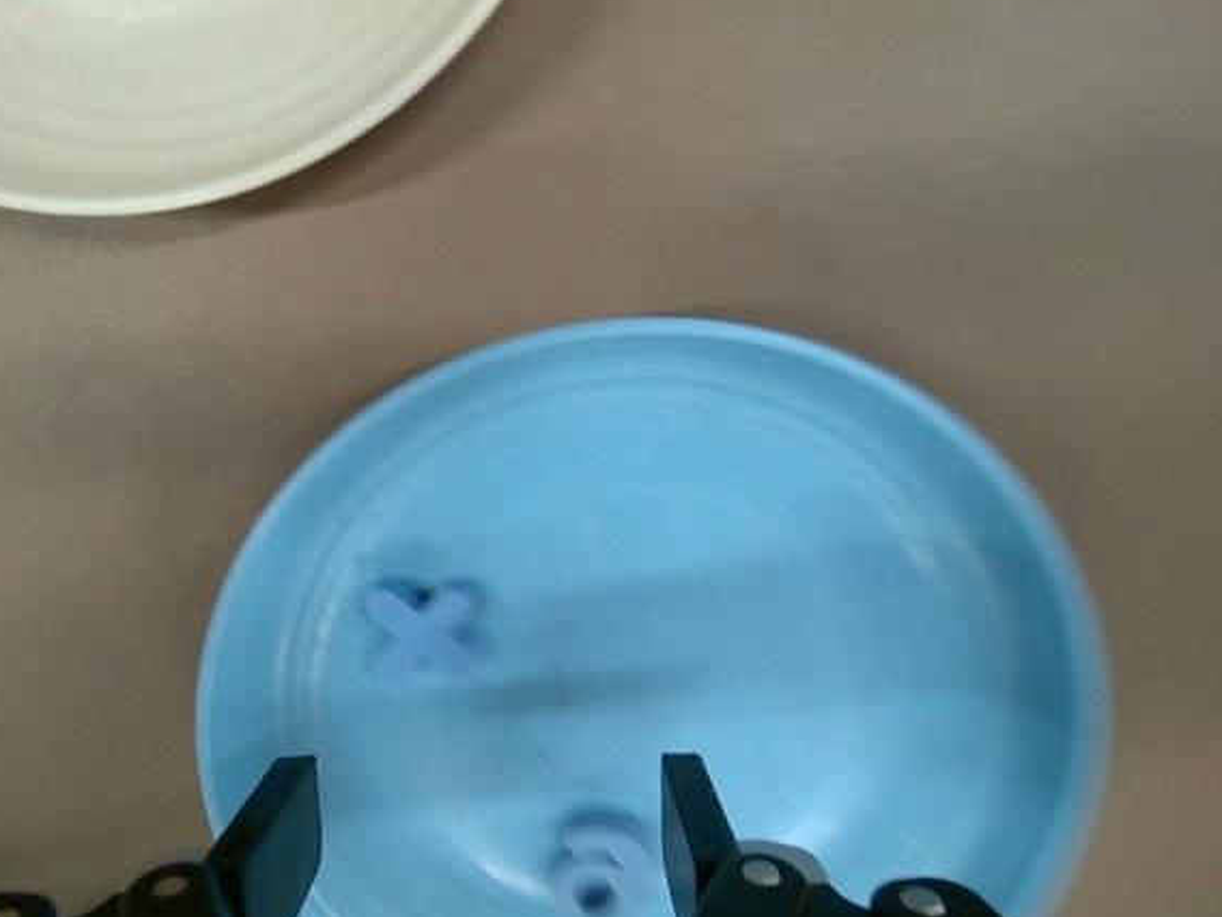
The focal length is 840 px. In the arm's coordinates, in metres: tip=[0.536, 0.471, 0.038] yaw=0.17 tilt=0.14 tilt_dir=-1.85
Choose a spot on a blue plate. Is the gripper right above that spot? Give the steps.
Blue plate: pixel (612, 545)
Where the gripper would land: (506, 689)
Gap right in the picture ≈ 0.026 m
Gap up in the picture ≈ 0.037 m
Picture right, in the arm's axes = (cos(yaw), sin(yaw)) = (cos(0.17), sin(0.17)) = (0.986, 0.169)
Picture up, in the arm's axes = (-sin(yaw), cos(yaw)) = (-0.169, 0.986)
Move = gap right × picture right + gap up × picture up = 0.026 × (0.986, 0.169) + 0.037 × (-0.169, 0.986) = (0.019, 0.041) m
Goal = tip + move = (0.536, 0.471) + (0.019, 0.041) = (0.555, 0.512) m
Distance to move = √(0.019² + 0.041²) = 0.045 m
Lined up (within 0.02 m)? 0.045 ≥ 0.02, so no
